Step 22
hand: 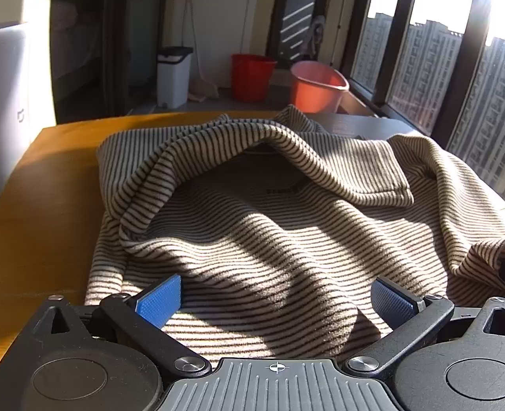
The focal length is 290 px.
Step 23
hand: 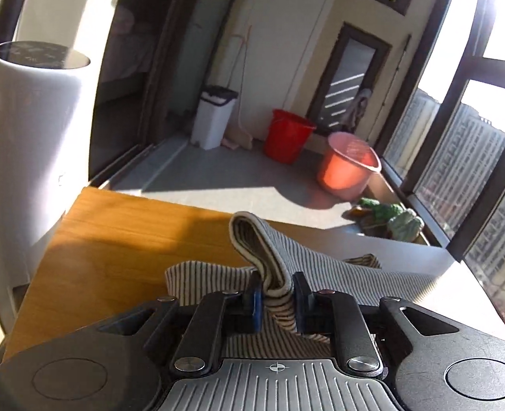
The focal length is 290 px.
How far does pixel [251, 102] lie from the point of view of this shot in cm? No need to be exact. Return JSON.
{"estimate_cm": 219}

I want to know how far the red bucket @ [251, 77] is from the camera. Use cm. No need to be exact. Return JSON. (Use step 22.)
{"estimate_cm": 197}

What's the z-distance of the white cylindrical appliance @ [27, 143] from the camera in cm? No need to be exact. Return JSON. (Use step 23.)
{"estimate_cm": 17}

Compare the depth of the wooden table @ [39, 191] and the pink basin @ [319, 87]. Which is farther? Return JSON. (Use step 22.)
{"estimate": "pink basin"}

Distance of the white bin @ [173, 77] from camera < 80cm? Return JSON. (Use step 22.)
{"estimate": false}

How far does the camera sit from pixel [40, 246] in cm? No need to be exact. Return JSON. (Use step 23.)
{"estimate_cm": 22}

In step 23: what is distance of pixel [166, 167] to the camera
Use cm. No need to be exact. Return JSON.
{"estimate_cm": 154}

